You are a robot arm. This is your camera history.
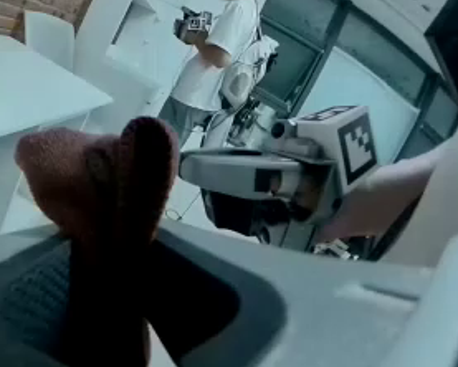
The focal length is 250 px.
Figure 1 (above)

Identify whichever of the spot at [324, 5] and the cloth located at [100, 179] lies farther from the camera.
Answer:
The spot at [324, 5].
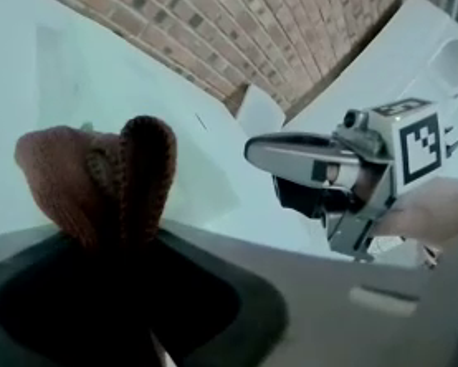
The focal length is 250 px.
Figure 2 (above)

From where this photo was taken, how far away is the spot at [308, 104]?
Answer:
145.2 cm.
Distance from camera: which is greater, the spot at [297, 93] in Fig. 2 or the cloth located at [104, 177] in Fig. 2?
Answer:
The spot at [297, 93] in Fig. 2.
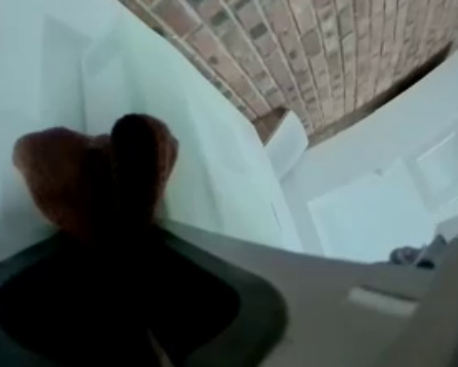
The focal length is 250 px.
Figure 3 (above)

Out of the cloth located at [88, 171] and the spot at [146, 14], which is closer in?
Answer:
The cloth located at [88, 171].
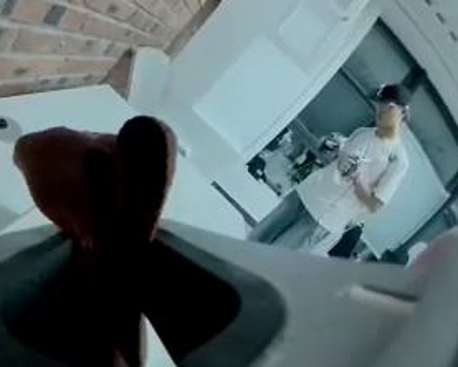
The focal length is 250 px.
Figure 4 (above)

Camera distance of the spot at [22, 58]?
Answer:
28.1 cm.
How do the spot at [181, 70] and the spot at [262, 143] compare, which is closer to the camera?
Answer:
The spot at [181, 70].
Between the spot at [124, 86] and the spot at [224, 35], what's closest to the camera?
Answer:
The spot at [124, 86].
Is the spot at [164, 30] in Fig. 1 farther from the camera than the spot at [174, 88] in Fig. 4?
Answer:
Yes.
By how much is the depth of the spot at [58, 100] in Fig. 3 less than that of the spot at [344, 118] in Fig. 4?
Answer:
284.2 cm.
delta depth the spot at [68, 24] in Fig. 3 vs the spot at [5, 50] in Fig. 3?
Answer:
7.3 cm.
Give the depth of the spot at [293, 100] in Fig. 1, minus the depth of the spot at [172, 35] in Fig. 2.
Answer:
242.5 cm.
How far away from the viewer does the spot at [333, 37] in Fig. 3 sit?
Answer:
69.7 cm.
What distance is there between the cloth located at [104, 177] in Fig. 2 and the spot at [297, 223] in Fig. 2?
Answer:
79.5 cm.
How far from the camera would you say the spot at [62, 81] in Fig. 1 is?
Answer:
63.8 cm.
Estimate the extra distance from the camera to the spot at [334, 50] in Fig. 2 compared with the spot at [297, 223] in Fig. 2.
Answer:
43.5 cm.
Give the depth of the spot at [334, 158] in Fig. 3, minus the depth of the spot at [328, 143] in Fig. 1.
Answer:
112.5 cm.
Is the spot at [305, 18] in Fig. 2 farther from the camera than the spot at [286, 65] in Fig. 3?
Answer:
Yes.
